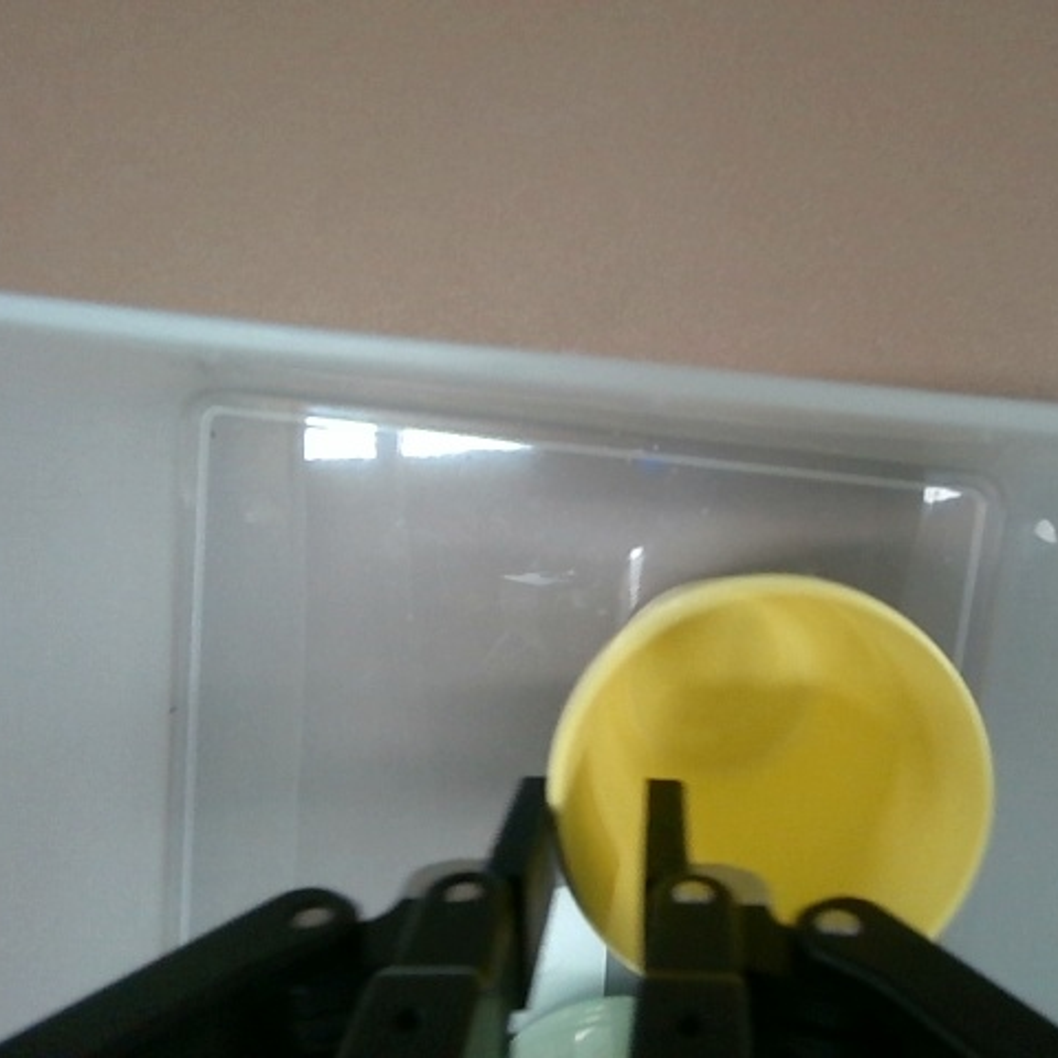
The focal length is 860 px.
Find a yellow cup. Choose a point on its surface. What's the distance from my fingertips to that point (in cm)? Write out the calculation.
Where the fingertips would meet: at (599, 861), depth ≈ 16.4 cm
Yellow cup: at (818, 732), depth ≈ 20.6 cm
Ahead = object depth − fingertip depth = 20.6 − 16.4 = 4.2 cm
Right of the fingertips ≈ 5.0 cm
Down from the fingertips ≈ -1.5 cm
Straight-line distance = √(ahead² + right² + down²) = √(4.2² + 5.0² + (-1.5)²) = 6.7 cm
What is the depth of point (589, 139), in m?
0.221
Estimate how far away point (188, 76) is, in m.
0.222
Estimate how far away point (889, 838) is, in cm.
17.3
